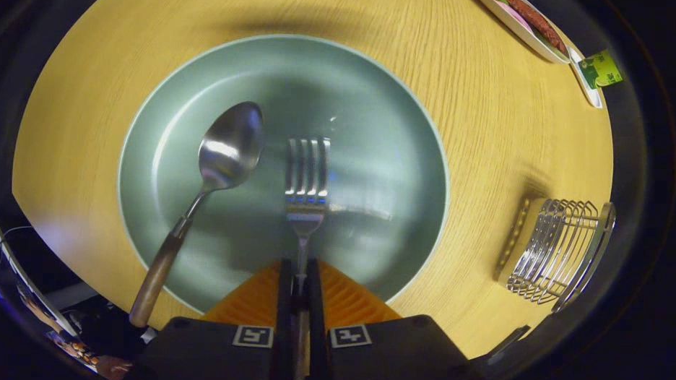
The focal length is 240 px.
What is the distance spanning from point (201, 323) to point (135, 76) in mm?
232

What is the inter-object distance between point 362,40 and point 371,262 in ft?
0.623

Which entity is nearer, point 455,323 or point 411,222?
point 411,222

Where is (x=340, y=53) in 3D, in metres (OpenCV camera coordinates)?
(0.005, -0.095, 0.123)

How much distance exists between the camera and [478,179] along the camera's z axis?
166mm

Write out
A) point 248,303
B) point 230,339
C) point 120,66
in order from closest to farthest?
1. point 230,339
2. point 248,303
3. point 120,66

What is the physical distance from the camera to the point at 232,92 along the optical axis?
0.135 m

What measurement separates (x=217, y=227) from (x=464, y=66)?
0.249 meters

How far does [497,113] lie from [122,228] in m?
0.350

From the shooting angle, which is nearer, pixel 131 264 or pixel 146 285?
pixel 146 285

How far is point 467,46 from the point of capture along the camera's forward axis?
161 millimetres

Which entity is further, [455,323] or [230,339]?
[455,323]

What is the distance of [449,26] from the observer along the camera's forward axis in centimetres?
15.9

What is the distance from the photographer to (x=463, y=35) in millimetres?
161

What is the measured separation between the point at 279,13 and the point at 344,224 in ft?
0.668

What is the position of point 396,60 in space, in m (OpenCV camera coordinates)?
(0.050, -0.114, 0.156)

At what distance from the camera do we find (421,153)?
0.139m

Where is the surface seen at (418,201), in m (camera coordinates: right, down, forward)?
(0.051, 0.009, 0.145)

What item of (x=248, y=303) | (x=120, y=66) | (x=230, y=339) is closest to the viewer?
(x=230, y=339)

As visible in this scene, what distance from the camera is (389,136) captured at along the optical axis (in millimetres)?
147

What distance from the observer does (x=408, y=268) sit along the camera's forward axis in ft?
0.449

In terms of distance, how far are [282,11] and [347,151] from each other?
0.510ft

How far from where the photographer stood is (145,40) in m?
0.128
